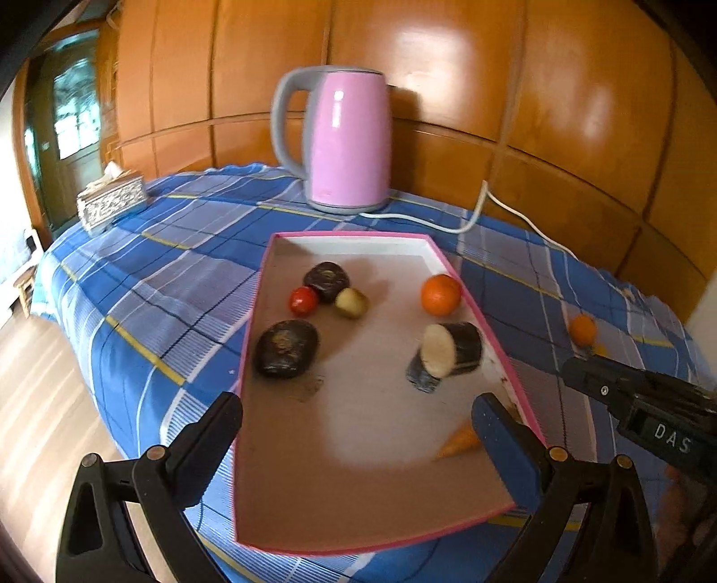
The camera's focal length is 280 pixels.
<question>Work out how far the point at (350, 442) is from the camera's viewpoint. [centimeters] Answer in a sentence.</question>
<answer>From the viewpoint of this photo, the point at (350, 442) is 16 cm away.</answer>
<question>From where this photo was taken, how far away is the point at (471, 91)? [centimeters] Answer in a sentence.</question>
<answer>The distance from the camera to the point at (471, 91) is 37 cm.</answer>
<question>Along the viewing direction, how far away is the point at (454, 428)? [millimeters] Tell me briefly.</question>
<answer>The point at (454, 428) sits 174 mm from the camera.</answer>
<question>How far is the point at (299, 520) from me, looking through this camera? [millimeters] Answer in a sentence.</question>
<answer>Measured from the camera, the point at (299, 520) is 123 mm away.</answer>
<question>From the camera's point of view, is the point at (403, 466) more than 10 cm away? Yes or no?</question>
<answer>Yes.</answer>
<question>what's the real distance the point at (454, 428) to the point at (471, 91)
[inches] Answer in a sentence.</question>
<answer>The actual distance between the point at (454, 428) and the point at (471, 91) is close to 22 in.</answer>
